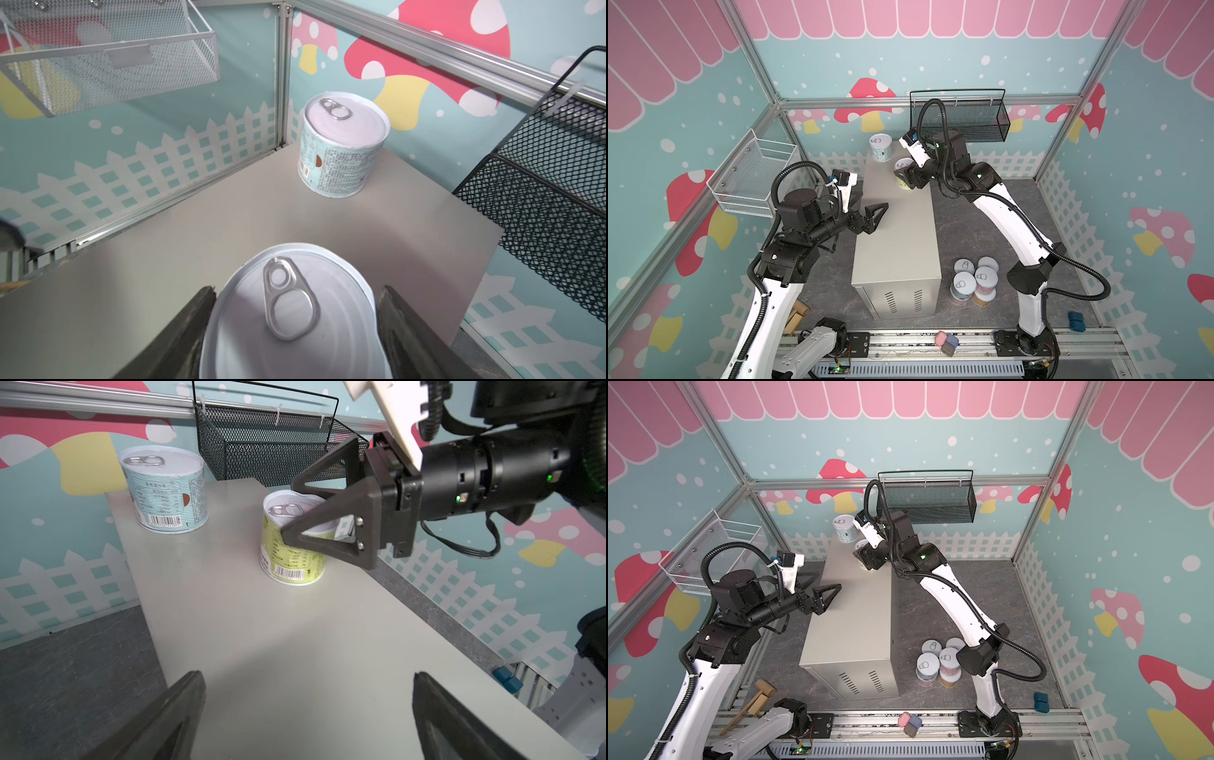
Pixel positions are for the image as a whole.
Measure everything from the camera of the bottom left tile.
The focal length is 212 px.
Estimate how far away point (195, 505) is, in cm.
23.3
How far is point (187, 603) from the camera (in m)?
0.176
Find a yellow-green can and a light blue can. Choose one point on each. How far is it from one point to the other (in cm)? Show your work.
Yellow-green can: pixel (292, 564), depth ~ 19.9 cm
Light blue can: pixel (166, 492), depth ~ 20.6 cm
Offset across the image ~ 14.0 cm
Depth offset = 20.6 - 19.9 = 0.7 cm
Total distance = sqrt(offset across the image**2 + depth offset**2) = sqrt(14.0**2 + 0.7**2) = 14.0 cm
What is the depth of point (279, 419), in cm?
50.1
